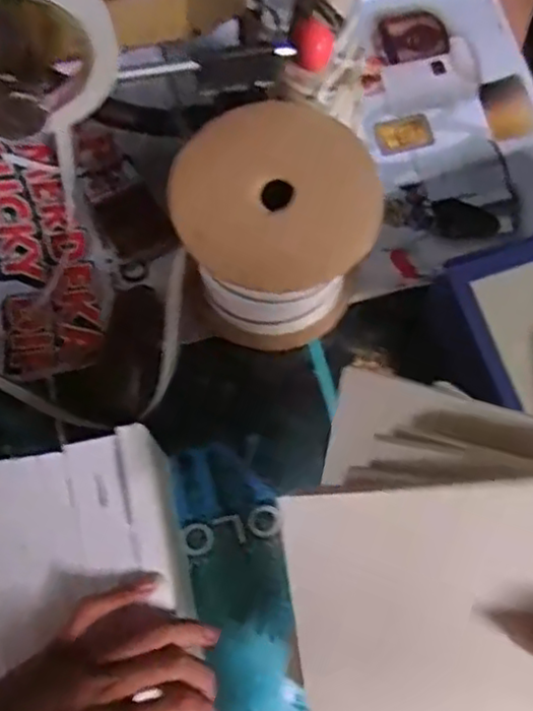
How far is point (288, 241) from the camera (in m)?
0.463
